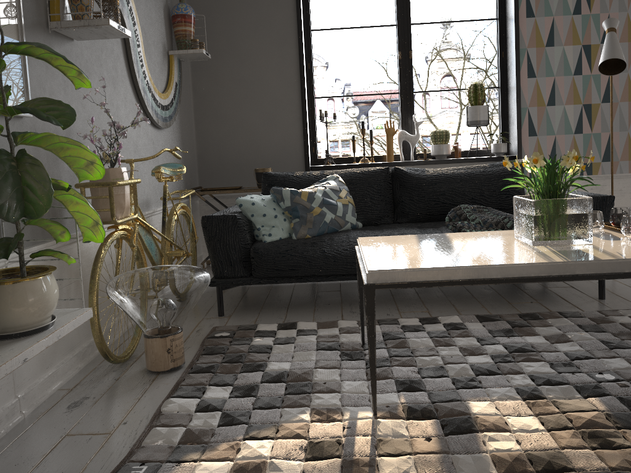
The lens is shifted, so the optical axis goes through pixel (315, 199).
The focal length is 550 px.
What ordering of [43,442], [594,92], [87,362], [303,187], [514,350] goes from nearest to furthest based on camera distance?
[43,442] → [514,350] → [87,362] → [303,187] → [594,92]

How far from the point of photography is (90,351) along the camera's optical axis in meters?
2.52

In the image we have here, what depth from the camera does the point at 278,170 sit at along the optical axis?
4690mm

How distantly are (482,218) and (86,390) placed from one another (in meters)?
2.22

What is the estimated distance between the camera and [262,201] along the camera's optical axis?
325cm

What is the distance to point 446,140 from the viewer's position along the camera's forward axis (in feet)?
15.4

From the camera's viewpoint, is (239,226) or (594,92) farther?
(594,92)

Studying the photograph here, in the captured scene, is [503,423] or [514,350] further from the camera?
[514,350]

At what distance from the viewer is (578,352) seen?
2255 millimetres

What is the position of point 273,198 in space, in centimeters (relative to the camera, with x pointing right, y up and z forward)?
(-26, 0, 333)

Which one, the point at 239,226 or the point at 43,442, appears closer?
the point at 43,442

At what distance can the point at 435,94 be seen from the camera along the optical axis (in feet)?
115

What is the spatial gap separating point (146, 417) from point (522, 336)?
1.65m

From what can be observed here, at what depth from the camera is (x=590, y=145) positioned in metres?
4.59

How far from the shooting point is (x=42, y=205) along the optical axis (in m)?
1.56

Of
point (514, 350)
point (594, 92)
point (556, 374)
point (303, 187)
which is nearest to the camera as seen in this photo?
point (556, 374)

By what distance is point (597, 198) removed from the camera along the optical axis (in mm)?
3009

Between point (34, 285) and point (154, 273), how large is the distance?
657 millimetres

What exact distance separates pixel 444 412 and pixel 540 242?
27.7 inches

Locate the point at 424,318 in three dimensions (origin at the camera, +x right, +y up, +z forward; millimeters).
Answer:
(560, -615, 2805)

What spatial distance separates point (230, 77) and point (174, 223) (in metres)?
1.80

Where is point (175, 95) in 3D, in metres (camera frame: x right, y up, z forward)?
(-1.04, 0.77, 4.07)

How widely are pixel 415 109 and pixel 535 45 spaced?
31206 millimetres
